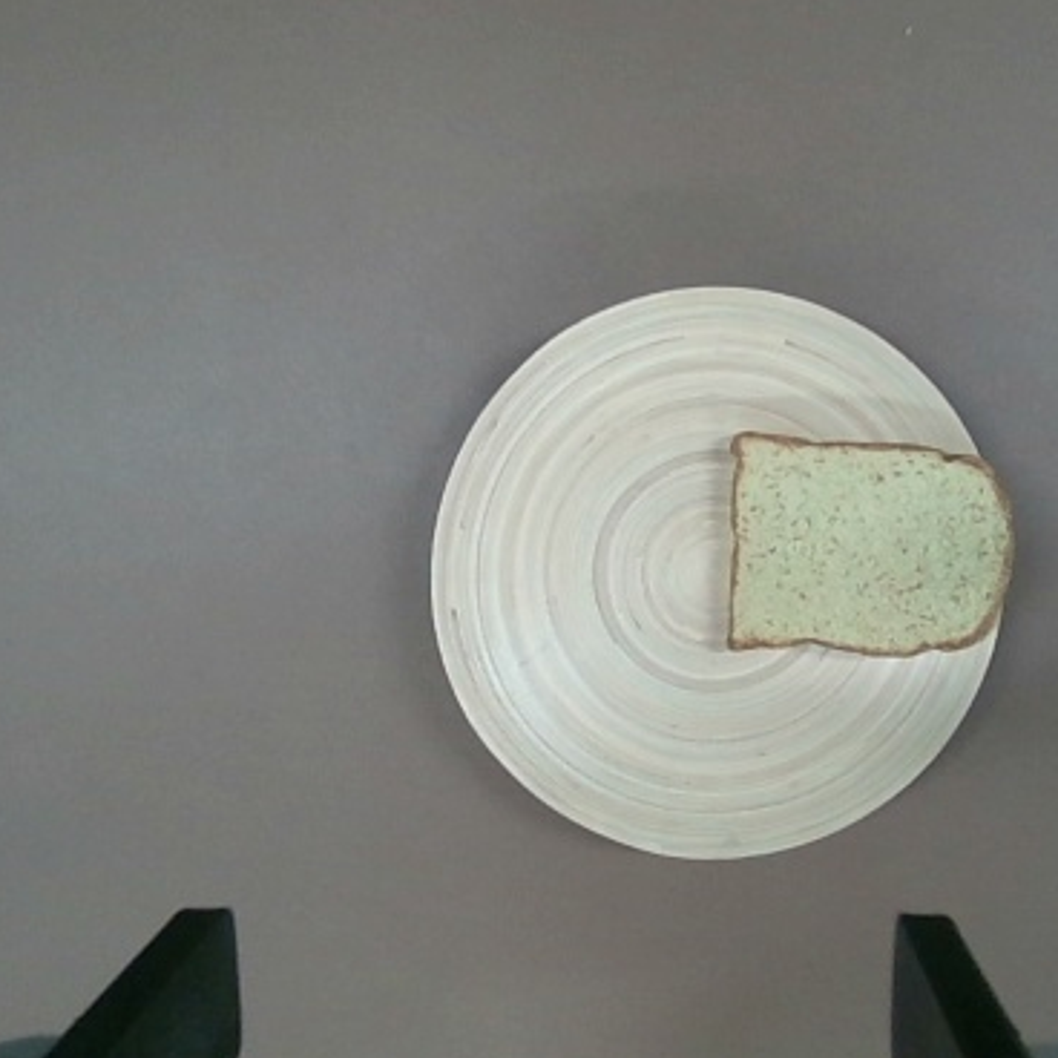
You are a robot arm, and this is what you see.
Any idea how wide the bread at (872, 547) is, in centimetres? roughly 14 centimetres
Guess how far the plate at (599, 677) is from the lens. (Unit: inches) Its depth is about 24 inches.
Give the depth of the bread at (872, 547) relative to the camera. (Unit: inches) About 23 inches from the camera.
